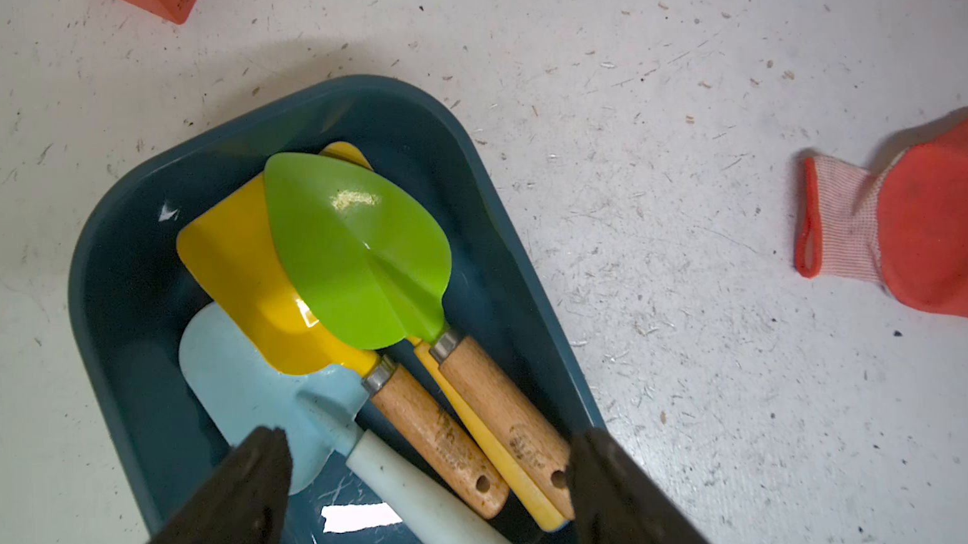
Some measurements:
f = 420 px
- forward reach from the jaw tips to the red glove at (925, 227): 6.3 inches
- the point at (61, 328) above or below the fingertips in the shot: above
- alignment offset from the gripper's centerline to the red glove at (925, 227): 11.9 inches to the right and 1.4 inches down
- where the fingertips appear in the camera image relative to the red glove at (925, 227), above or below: below
